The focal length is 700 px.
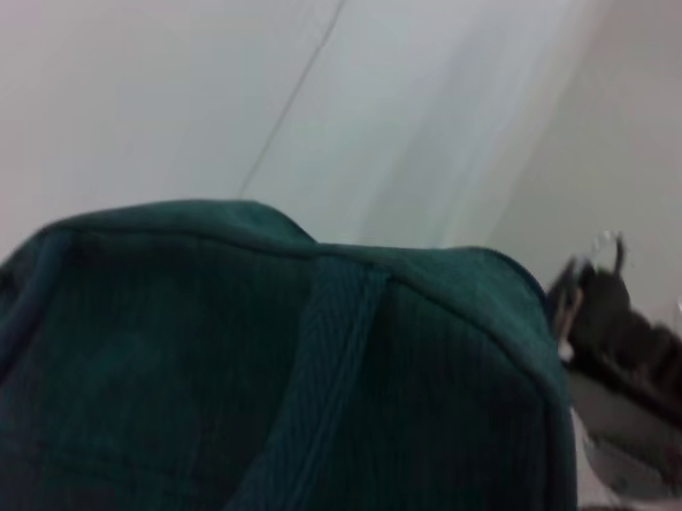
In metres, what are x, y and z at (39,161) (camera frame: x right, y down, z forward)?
(-0.196, -0.062, 0.457)

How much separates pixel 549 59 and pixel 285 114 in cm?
79.4

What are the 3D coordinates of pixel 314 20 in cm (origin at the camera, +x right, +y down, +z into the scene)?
(-2.4, -21.4, 63.6)

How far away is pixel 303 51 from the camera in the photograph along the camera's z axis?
643mm

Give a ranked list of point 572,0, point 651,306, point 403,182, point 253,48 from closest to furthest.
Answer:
point 253,48 < point 403,182 < point 572,0 < point 651,306

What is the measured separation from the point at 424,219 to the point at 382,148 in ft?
0.909

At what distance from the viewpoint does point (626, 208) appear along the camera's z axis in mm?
1506

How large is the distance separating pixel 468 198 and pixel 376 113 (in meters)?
0.496

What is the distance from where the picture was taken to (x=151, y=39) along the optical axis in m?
0.488

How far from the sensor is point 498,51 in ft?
3.471

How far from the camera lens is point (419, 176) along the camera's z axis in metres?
1.030

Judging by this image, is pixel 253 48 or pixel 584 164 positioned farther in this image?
pixel 584 164

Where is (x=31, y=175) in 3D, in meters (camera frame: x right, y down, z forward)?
(-0.202, -0.053, 0.457)

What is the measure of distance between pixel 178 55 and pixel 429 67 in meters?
0.443

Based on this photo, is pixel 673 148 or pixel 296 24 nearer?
pixel 296 24

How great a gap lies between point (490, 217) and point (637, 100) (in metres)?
0.411

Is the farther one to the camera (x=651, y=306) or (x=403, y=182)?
(x=651, y=306)

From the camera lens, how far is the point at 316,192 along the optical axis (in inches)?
31.21

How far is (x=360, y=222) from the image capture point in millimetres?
931

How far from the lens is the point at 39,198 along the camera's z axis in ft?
1.546

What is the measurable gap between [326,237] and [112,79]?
425 millimetres

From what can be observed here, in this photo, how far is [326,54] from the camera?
2.225 feet

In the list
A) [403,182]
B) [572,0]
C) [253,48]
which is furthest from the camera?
[572,0]
